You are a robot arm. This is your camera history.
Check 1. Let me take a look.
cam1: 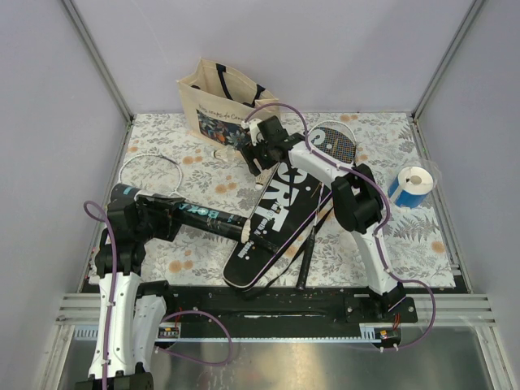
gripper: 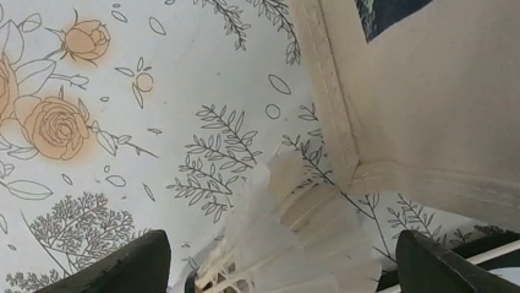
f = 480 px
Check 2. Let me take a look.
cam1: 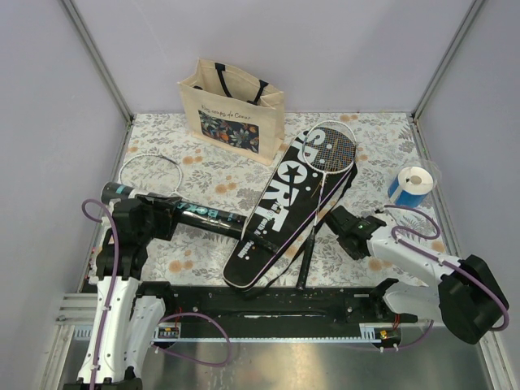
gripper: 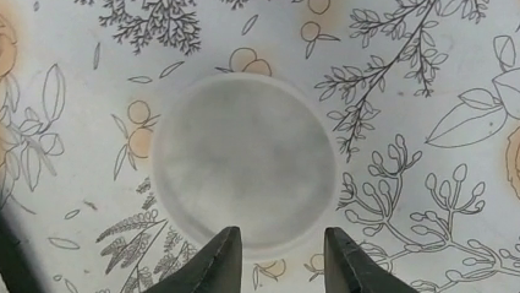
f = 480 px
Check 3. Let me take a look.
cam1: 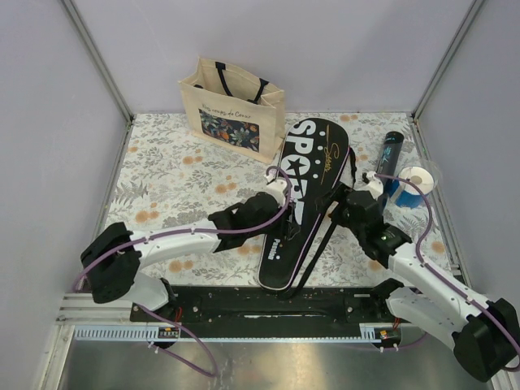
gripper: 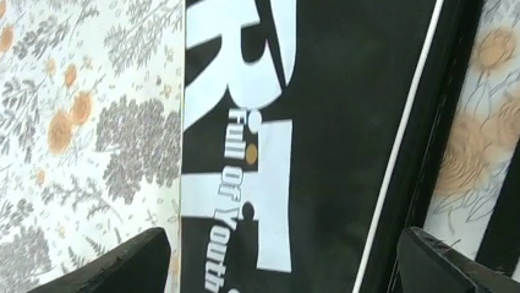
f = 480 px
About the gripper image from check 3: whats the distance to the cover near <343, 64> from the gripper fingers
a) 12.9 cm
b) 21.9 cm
a
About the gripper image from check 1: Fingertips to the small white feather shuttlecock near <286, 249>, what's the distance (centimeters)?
0.3 cm.
